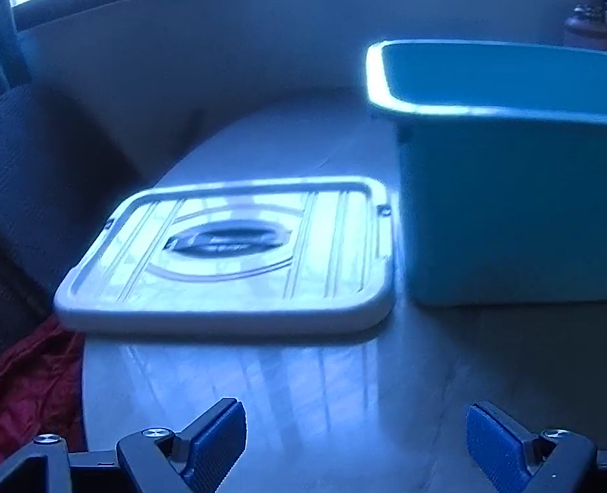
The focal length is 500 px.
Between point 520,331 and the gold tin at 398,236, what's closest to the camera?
Not found

how far away is point 174,66 from the camera in this shot
I need it in centimeters.
94.2

I want to know how far point 341,121 is from the camera. I need it in centimeters.
76.8

